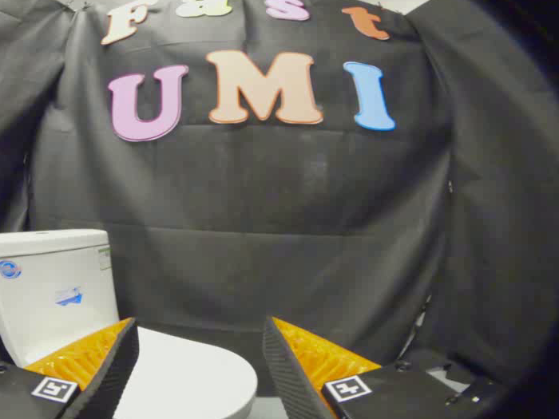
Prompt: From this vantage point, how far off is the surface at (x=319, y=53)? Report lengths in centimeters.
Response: 73.6

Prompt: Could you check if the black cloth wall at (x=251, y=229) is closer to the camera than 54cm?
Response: nope

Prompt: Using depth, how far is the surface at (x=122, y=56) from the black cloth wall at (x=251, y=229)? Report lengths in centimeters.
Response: 85.0

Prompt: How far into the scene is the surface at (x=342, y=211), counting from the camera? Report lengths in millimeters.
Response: 790

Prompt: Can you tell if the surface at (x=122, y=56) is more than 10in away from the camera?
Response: yep

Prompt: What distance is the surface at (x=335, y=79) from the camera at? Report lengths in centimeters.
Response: 74.9

